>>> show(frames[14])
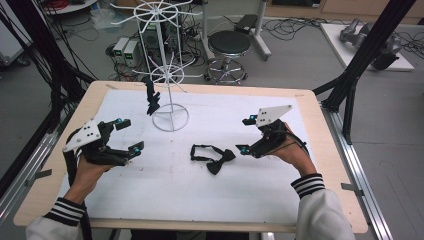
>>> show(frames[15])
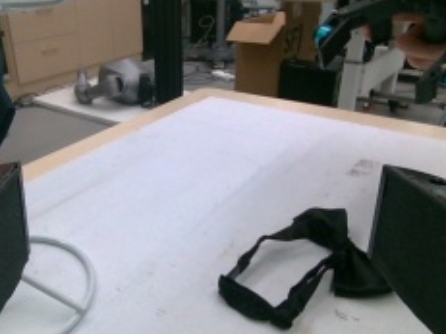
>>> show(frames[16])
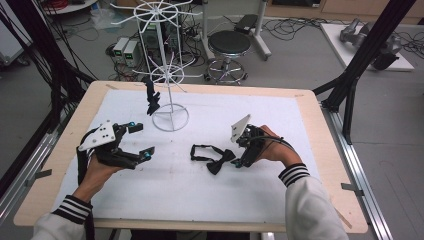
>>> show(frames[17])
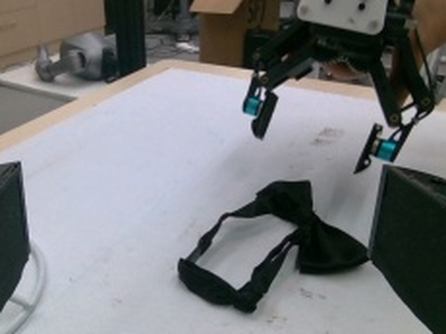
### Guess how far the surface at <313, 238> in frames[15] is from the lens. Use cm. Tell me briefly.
Depth: 36.7 centimetres.

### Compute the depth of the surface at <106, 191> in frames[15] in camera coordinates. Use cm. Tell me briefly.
Close to 42.7 centimetres.

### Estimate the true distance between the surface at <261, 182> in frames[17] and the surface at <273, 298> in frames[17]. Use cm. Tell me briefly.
Just about 13.8 centimetres.

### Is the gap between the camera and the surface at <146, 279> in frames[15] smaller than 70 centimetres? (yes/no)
yes

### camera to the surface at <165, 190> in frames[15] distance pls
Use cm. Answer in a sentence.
I'd say 43.6 centimetres.

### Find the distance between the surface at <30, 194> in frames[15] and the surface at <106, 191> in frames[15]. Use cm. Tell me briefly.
Close to 8.3 centimetres.

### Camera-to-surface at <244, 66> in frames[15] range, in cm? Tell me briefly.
239.2 centimetres, roughly.

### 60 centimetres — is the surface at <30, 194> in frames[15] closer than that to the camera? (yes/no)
yes

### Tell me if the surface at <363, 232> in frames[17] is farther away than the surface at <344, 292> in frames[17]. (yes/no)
yes

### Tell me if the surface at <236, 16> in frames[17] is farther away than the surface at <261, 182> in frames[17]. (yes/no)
yes

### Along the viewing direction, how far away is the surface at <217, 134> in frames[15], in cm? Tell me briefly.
Close to 58.1 centimetres.

